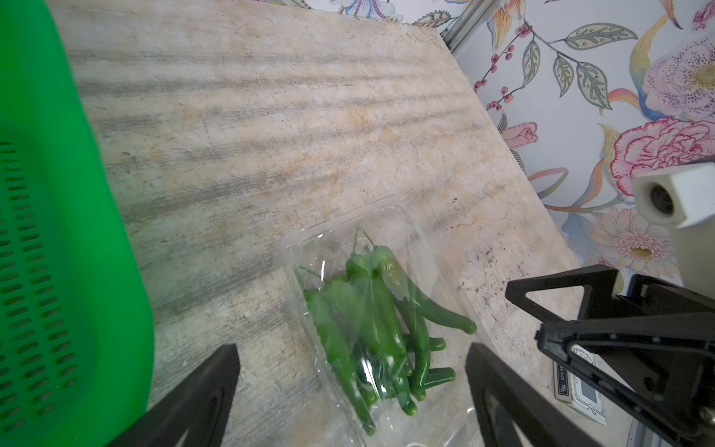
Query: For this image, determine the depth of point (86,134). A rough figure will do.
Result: Approx. 11 cm.
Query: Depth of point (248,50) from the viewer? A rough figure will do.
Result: Approx. 28 cm.
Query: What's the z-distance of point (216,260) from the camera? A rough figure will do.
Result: Approx. 20 cm.
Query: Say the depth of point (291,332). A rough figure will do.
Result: Approx. 20 cm.
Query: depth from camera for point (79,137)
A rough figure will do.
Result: Approx. 11 cm.
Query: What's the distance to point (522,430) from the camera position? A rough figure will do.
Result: Approx. 7 cm.
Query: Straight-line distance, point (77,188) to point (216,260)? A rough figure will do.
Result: Approx. 11 cm.
